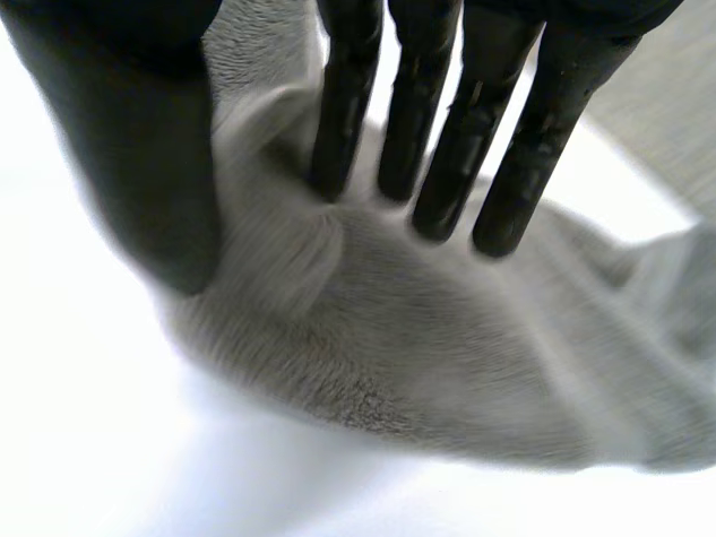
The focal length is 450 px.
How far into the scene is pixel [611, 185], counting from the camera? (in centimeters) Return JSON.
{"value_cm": 55.9}
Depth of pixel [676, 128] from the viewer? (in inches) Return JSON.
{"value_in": 23.7}
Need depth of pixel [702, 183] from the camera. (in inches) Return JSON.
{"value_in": 23.0}
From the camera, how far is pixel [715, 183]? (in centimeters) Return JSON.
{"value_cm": 57.3}
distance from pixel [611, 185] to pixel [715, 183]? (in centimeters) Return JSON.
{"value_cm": 14.3}
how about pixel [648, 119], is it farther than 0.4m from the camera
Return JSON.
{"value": true}
